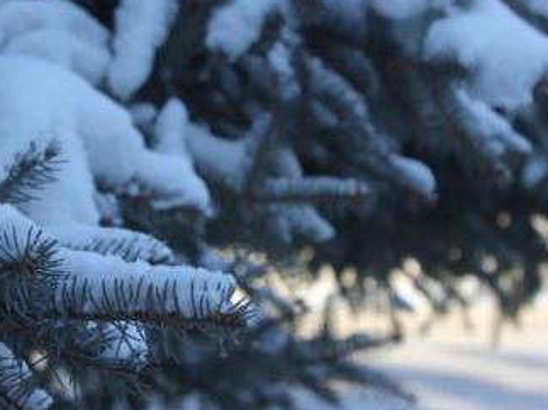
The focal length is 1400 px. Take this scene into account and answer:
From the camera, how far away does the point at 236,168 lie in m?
2.04

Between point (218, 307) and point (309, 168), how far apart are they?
1.55 meters

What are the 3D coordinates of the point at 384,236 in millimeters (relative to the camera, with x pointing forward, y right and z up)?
(3241, 256, -73)

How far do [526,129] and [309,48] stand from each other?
2.44ft

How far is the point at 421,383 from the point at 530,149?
10049 millimetres

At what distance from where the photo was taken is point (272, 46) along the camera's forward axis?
2.10 m

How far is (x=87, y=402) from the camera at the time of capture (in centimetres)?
285

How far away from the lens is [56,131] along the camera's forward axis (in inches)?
62.4

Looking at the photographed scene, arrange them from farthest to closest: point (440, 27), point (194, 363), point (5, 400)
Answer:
point (194, 363)
point (440, 27)
point (5, 400)

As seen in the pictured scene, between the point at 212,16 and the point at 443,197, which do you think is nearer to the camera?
the point at 212,16

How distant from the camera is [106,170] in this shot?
5.61 feet

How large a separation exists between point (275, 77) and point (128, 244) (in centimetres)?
97

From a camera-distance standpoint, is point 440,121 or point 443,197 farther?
point 443,197

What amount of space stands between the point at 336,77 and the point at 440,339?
43.5 feet

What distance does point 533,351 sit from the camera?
14.0 meters

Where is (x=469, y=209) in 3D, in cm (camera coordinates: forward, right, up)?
(314, 44, -1)

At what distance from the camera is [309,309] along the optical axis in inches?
86.4

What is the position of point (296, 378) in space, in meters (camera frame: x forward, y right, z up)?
(2.79, 0.04, -0.35)

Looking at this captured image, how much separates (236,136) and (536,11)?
20.8 inches

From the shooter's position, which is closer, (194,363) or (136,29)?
(136,29)

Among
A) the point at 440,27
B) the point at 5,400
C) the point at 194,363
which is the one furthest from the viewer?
the point at 194,363

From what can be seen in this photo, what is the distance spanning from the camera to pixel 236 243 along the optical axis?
198 cm

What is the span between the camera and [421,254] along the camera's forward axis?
11.0 ft
